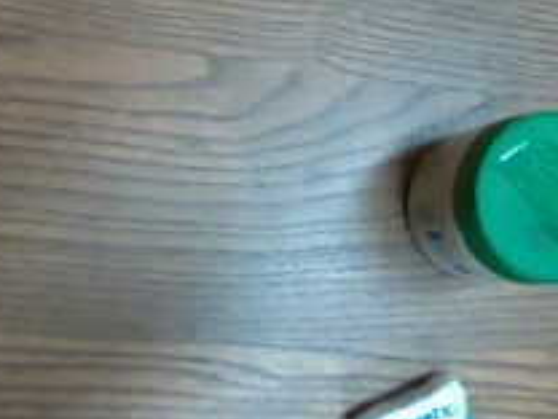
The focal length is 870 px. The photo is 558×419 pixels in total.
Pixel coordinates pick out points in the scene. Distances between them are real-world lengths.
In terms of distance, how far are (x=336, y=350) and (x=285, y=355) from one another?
2.3cm

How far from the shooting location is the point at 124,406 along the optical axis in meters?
0.374

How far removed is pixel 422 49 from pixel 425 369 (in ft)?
0.482

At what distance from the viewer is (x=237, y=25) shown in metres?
0.388

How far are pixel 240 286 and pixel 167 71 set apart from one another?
9.7cm

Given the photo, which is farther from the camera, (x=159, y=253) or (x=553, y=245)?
(x=159, y=253)

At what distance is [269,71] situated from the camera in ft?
1.275

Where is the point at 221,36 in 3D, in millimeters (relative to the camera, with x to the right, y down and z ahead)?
(-24, -75, 387)

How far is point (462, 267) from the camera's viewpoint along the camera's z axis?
35.9 cm

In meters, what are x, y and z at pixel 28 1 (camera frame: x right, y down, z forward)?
(-0.101, -0.085, 0.376)

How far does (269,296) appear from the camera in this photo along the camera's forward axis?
38.4 centimetres

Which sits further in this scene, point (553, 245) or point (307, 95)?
point (307, 95)

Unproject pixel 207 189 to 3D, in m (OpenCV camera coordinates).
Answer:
(-0.029, -0.008, 0.382)

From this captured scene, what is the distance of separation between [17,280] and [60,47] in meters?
0.098

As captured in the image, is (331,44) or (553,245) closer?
(553,245)

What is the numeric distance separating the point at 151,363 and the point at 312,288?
0.076 metres

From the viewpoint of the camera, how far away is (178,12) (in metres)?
0.385

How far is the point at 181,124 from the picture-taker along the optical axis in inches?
15.06

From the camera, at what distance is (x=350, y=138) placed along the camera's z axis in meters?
0.393

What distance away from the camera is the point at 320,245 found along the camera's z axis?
15.31 inches

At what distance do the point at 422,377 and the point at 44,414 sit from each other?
0.163m
